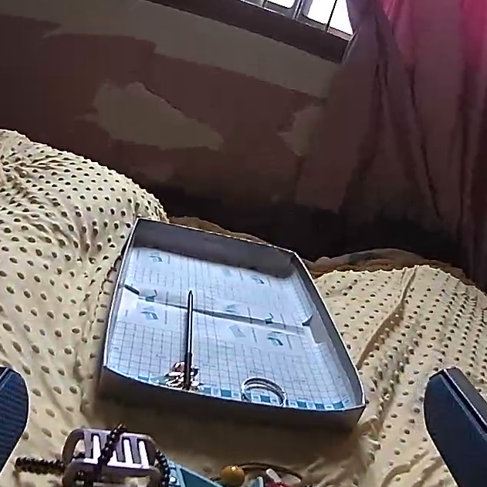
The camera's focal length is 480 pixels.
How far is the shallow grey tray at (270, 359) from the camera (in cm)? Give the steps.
Real size ≈ 26.6 cm
Edge pixels: (111, 305), (344, 347)
Size in the image = √((344 − 111)² + (347 − 305)²) = 237 px
Depth = focal length × real size ÷ size in the image = 480 × 26.6 ÷ 237 = 53.9 cm
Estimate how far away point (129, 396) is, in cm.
37.5
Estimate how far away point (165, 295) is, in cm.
56.5
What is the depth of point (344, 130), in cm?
128.1
